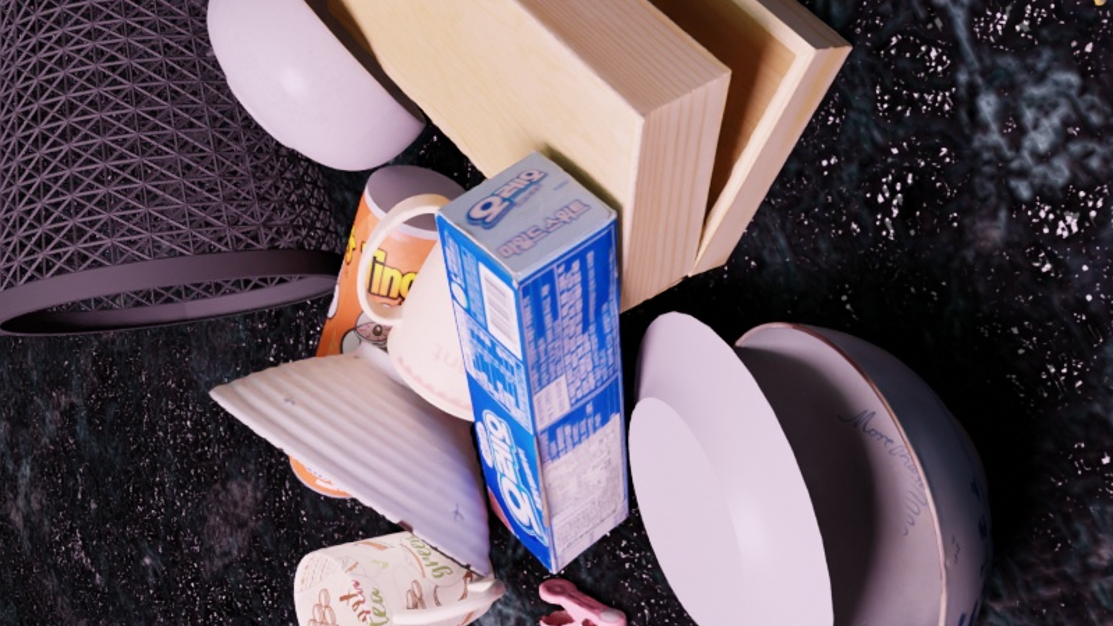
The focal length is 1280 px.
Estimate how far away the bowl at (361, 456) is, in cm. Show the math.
Opposite edges: (214, 387), (492, 570)
True size parallel to the image plane ≈ 17.8 cm
Size in pixels = √((492 - 214)² + (570 - 387)²) = 333 px
Distance = focal length · true size / size in pixels = 1280 · 17.8 / 333 = 68.4 cm
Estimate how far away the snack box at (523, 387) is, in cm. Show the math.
Opposite edges: (514, 163), (587, 545)
True size parallel to the image plane ≈ 17.7 cm
Size in pixels = √((587 - 514)² + (545 - 163)²) = 389 px
Distance = focal length · true size / size in pixels = 1280 · 17.7 / 389 = 58.2 cm
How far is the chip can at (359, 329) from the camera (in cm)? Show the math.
Opposite edges: (420, 166), (301, 482)
True size parallel to the image plane ≈ 20.0 cm
Size in pixels = √((420 - 301)² + (482 - 166)²) = 338 px
Distance = focal length · true size / size in pixels = 1280 · 20.0 / 338 = 75.7 cm
